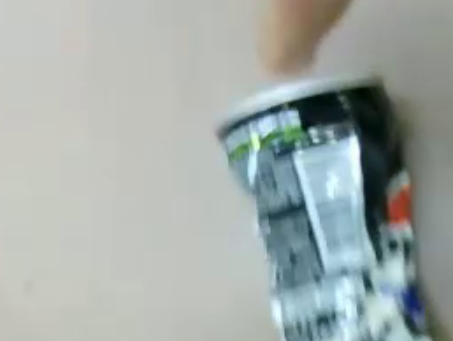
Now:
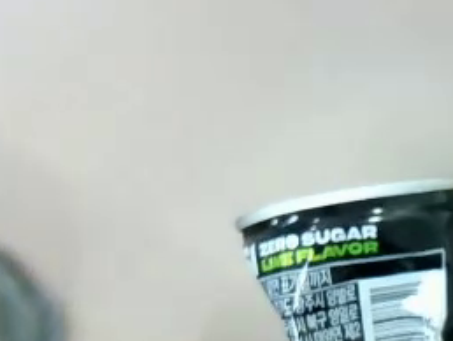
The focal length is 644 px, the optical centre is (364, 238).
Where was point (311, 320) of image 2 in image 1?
moved
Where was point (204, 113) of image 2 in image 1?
[123, 213]
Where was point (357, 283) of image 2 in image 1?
moved
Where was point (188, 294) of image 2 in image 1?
out of view
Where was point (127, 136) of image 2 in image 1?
[24, 209]
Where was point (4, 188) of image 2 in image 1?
out of view
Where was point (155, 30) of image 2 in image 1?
[84, 82]
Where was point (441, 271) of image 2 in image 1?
moved
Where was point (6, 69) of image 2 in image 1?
out of view
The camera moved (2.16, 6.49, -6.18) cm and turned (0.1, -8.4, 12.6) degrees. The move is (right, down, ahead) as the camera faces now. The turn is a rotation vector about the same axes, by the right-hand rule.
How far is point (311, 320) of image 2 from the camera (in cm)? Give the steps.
In image 1: it moved, so can't triangulate
Estimated depth ≈ 11.1 cm
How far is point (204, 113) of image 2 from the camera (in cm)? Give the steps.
In image 1: (123, 213)
Lens distortion: too large to triangulate
Estimated depth ≈ 28.9 cm
